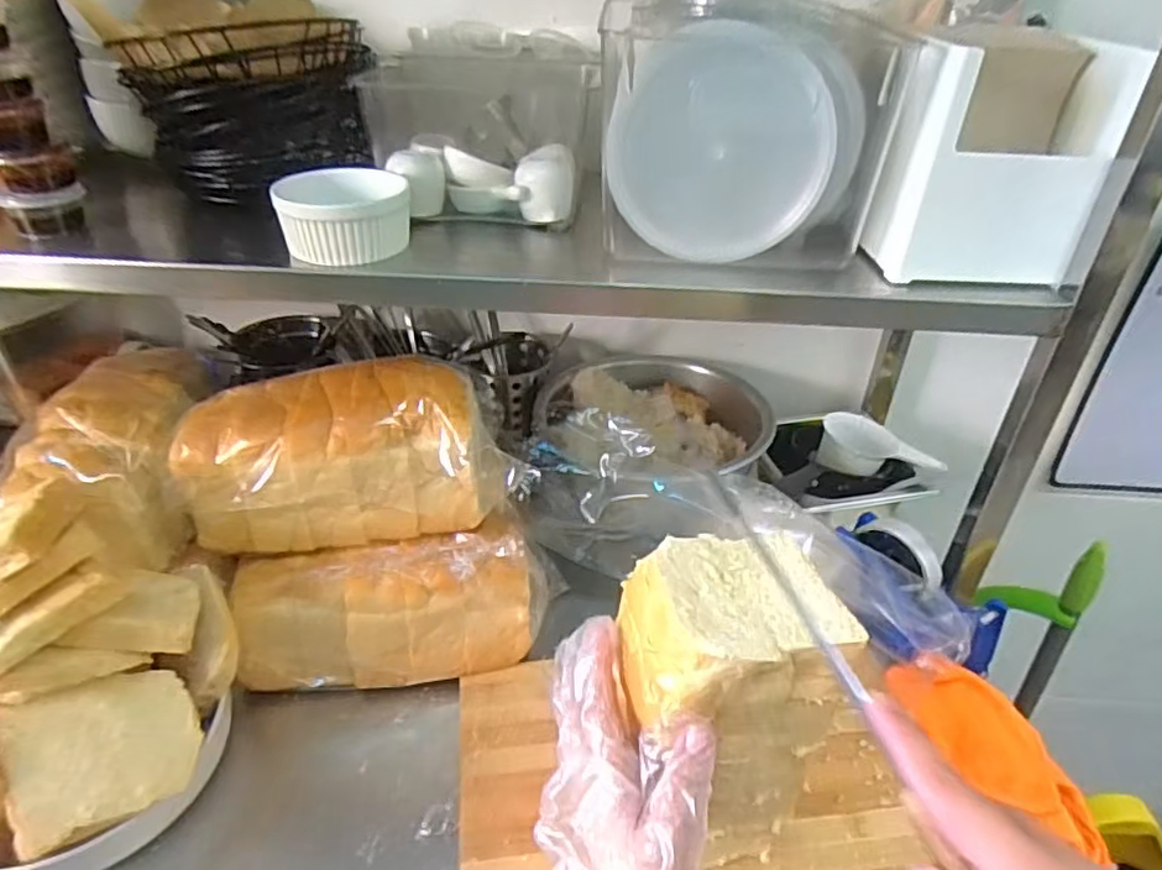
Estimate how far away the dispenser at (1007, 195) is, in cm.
53.2
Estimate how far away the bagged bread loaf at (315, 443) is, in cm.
59.2
